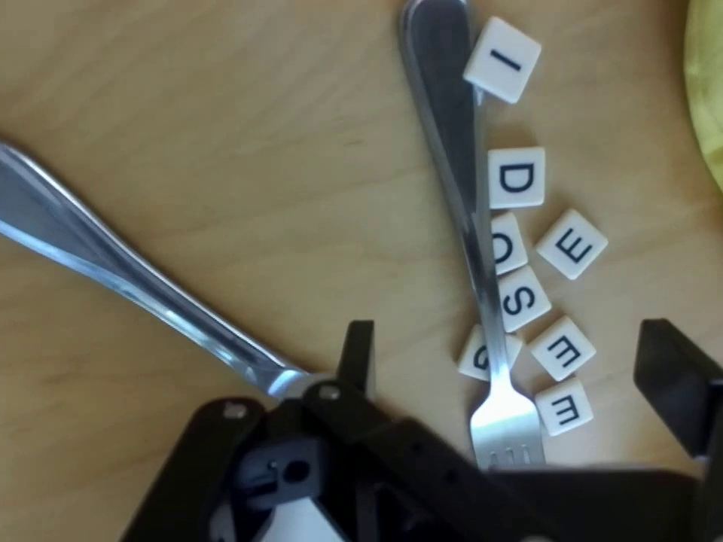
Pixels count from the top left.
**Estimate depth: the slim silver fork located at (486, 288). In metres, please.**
I'd say 0.183 m.

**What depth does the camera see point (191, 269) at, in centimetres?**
Point (191, 269) sits about 18.6 cm away.

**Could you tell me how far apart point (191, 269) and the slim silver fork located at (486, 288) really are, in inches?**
approx 3.9 in

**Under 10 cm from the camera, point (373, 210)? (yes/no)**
No

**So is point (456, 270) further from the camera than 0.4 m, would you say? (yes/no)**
No

